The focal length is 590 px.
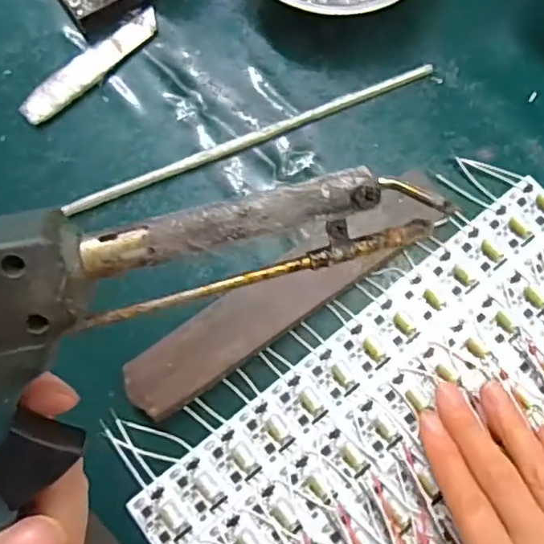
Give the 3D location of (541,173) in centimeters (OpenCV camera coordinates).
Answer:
(16.3, -6.0, 34.6)

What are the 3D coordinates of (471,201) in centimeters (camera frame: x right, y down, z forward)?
(11.9, -4.2, 34.4)

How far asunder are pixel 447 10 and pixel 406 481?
0.29 m

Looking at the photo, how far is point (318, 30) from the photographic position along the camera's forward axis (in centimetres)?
38.0

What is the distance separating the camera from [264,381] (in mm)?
327

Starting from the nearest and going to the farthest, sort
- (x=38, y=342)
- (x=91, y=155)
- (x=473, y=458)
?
(x=38, y=342) < (x=473, y=458) < (x=91, y=155)

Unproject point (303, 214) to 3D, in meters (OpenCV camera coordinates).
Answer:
(0.009, -0.016, 0.160)

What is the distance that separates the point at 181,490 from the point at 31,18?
30.9 cm

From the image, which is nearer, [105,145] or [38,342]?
[38,342]

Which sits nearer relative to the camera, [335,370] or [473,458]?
[473,458]

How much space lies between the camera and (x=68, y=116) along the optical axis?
0.37m

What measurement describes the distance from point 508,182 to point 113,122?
245 mm

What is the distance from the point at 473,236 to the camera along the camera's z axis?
0.34 metres

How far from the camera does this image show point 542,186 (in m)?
0.34

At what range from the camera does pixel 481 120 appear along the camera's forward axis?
358mm

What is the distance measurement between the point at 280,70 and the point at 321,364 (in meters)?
0.19

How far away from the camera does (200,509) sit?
31.4 centimetres

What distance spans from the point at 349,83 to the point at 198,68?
0.10 meters

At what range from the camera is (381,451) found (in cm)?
31.4

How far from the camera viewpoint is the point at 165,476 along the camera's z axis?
31.9 centimetres

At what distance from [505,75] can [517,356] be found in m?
0.18

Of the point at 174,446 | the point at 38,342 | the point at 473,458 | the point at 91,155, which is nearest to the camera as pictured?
the point at 38,342

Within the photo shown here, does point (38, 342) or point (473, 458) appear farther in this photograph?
point (473, 458)
